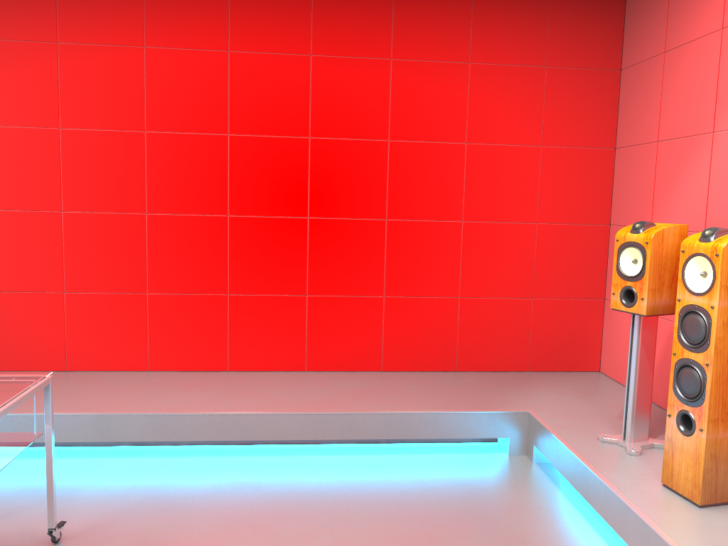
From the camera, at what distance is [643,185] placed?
378 cm

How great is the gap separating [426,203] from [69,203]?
221 centimetres

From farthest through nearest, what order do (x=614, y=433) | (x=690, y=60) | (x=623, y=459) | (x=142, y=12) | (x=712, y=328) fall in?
1. (x=142, y=12)
2. (x=690, y=60)
3. (x=614, y=433)
4. (x=623, y=459)
5. (x=712, y=328)

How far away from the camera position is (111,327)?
156 inches

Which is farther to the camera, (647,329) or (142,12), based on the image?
(142,12)

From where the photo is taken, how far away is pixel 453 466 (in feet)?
10.8

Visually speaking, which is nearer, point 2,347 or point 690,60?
point 690,60

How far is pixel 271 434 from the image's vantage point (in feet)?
10.9

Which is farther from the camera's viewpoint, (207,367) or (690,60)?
(207,367)

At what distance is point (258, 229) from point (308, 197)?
1.24 feet

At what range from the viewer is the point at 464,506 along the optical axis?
286 centimetres

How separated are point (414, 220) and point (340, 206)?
1.60 ft

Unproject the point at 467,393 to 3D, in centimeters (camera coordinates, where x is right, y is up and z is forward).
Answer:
(61, -71, 373)

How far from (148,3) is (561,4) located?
2545mm

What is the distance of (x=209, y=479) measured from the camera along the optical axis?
3.06m

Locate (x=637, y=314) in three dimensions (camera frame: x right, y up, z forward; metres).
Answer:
(1.23, -0.19, 2.84)

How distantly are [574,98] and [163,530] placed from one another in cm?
343

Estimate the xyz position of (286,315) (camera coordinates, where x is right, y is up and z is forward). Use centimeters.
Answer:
(-50, -27, 405)

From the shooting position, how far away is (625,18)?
4034 millimetres

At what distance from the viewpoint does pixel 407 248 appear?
4081 millimetres

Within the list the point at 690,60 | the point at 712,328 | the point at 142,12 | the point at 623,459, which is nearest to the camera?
the point at 712,328

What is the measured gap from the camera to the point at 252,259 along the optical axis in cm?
400

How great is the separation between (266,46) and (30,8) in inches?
54.5
